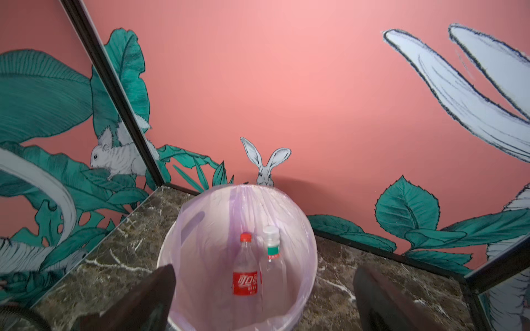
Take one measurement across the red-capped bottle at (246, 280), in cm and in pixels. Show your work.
Real size ≈ 5.7 cm
Edge pixels: (232, 280), (257, 281)
Size in the image = sqrt((257 - 232)^2 + (281 - 280)^2) = 25 px
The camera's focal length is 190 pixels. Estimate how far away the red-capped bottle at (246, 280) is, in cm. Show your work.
Distance from the camera = focal length * real size / size in the image = 190 * 5.7 / 25 = 43.3 cm
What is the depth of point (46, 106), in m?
0.506
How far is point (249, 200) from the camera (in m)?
0.431
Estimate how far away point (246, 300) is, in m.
0.467
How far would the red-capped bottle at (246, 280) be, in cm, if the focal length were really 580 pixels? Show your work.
Distance from the camera = focal length * real size / size in the image = 580 * 5.7 / 25 = 132.2 cm
